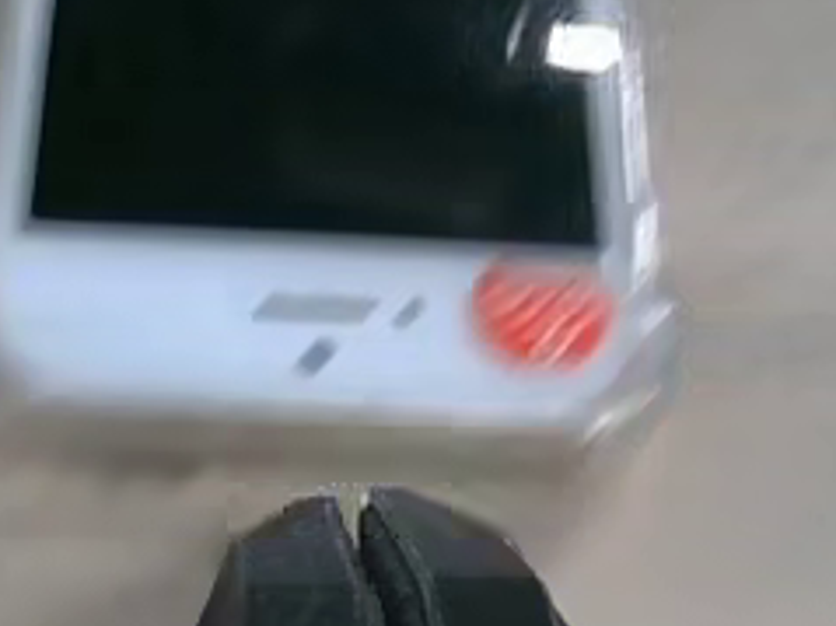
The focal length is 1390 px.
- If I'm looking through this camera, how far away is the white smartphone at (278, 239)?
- 4.9 inches
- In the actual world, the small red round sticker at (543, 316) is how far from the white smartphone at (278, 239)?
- 1.0 inches
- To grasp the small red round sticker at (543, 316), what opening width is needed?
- 0.5 inches
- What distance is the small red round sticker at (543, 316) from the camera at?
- 4.8 inches
